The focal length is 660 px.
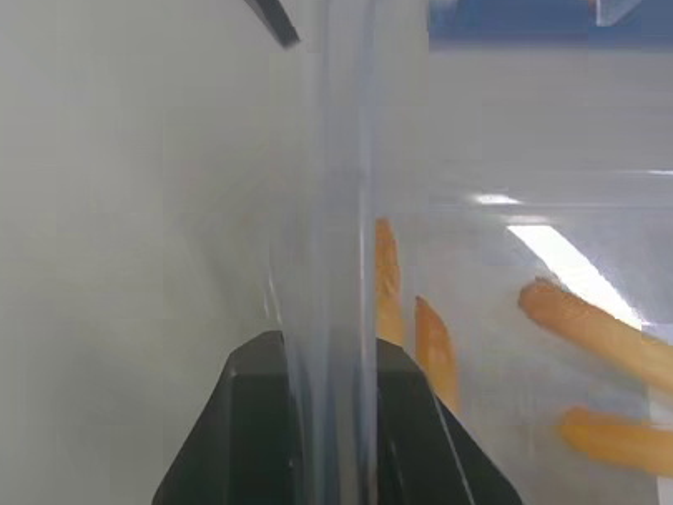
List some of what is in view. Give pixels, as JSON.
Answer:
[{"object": "food container", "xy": [346, 309]}]

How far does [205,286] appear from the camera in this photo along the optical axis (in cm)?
17.2

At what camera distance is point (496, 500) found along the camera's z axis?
6.4 cm

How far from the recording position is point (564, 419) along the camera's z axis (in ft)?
0.47

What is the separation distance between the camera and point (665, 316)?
0.500 feet

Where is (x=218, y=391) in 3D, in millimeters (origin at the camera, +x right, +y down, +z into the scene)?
(-13, 16, 73)

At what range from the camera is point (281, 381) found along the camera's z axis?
0.238 ft

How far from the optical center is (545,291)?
0.492 ft

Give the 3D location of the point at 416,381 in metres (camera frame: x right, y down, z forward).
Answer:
(0.009, 0.015, 0.076)

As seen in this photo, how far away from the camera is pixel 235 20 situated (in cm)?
21.3

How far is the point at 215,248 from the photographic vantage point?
6.95 inches
